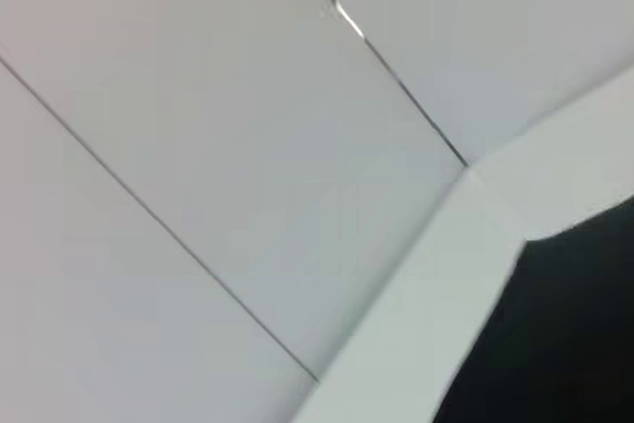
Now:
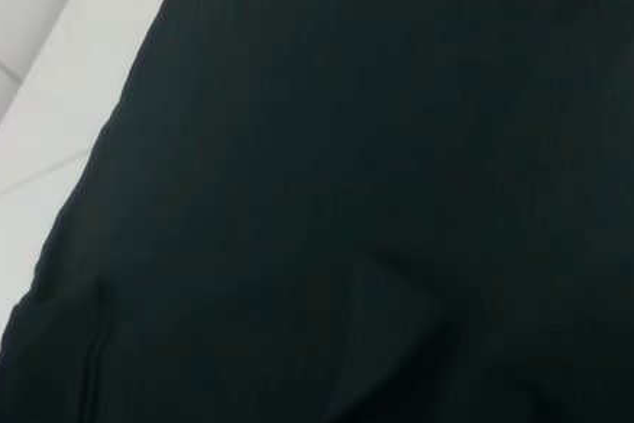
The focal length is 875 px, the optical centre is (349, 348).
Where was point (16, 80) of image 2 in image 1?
[312, 377]
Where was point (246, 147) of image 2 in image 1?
out of view
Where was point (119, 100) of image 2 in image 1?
out of view
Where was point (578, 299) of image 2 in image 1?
out of view
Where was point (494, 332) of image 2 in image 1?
out of view
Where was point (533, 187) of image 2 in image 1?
out of view
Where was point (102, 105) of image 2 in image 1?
out of view
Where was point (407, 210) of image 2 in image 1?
out of view
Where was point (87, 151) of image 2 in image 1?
out of view
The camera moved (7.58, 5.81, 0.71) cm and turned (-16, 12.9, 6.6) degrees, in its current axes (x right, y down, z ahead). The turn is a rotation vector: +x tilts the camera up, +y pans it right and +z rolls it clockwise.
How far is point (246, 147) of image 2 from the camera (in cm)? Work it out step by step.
In image 1: out of view, so can't triangulate
Depth by eye ≈ 48.5 cm
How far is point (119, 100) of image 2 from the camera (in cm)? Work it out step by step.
In image 1: out of view, so can't triangulate
Depth by eye ≈ 66.9 cm
